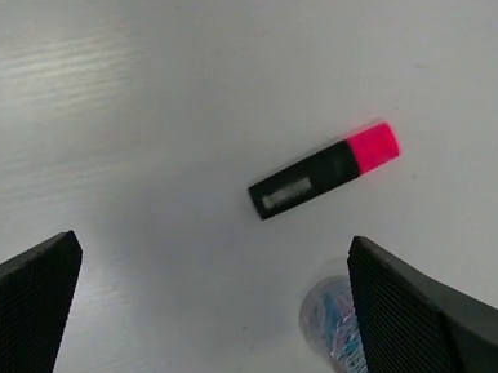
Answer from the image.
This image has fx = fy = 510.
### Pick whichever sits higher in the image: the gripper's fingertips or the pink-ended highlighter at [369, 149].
In the image, the pink-ended highlighter at [369, 149] appears higher than the gripper's fingertips.

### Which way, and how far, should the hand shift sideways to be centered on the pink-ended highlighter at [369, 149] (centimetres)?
I'd say 9.5 centimetres to the right.

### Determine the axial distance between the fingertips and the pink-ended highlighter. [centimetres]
15.2 centimetres from the fingertips.

